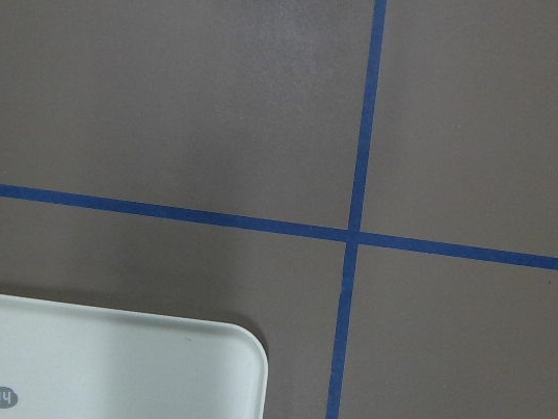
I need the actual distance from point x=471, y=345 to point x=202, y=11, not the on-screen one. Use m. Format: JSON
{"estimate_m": 0.355}
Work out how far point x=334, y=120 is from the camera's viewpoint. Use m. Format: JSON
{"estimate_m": 0.402}
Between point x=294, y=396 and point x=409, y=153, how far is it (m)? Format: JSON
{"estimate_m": 0.219}
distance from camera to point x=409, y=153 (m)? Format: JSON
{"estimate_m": 0.402}
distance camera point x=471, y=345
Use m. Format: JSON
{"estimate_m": 0.391}
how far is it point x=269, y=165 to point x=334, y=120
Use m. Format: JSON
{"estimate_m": 0.067}
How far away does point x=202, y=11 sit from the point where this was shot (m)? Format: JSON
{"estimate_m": 0.405}
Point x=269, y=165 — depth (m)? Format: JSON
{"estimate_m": 0.396}
